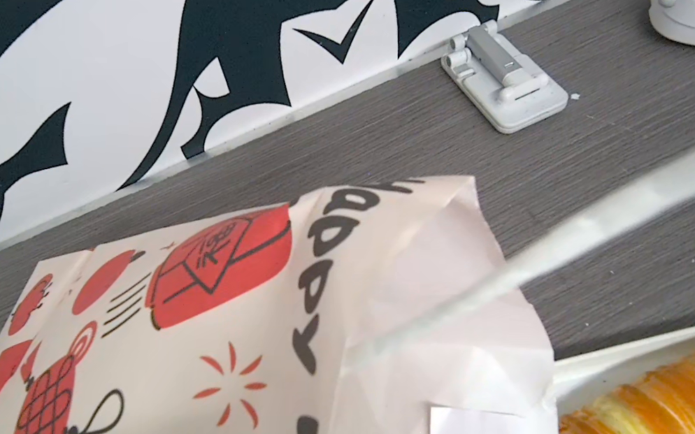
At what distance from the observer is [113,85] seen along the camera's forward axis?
1.284 feet

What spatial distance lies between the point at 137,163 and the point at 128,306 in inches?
12.56

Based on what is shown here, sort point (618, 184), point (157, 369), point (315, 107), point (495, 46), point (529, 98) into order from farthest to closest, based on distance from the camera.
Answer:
point (315, 107) > point (495, 46) > point (529, 98) > point (618, 184) > point (157, 369)

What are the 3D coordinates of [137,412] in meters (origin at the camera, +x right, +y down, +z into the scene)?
(-0.064, 0.056, 0.133)

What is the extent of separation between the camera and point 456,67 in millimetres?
459

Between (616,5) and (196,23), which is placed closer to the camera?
(196,23)

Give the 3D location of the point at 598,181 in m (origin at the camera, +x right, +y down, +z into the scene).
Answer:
(0.193, -0.024, 0.391)

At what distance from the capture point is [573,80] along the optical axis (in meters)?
0.454

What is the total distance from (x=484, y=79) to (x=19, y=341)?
1.314 feet

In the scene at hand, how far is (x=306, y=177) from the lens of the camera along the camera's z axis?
16.46 inches

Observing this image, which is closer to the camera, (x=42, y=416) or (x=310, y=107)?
(x=42, y=416)

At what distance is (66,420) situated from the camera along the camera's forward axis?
14.8 centimetres

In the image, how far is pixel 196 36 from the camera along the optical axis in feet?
1.316

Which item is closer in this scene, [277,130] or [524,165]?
[524,165]

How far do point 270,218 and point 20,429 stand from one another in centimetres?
12.5

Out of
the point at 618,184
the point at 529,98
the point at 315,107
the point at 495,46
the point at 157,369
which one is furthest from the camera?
the point at 315,107

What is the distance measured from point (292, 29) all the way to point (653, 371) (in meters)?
0.367

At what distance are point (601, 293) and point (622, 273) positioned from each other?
0.022m

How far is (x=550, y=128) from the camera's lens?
425 millimetres

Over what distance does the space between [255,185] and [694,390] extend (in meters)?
0.330

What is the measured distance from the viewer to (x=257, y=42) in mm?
431

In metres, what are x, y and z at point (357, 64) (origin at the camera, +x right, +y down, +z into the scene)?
(0.007, -0.143, 0.496)

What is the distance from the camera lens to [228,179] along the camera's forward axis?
424 millimetres
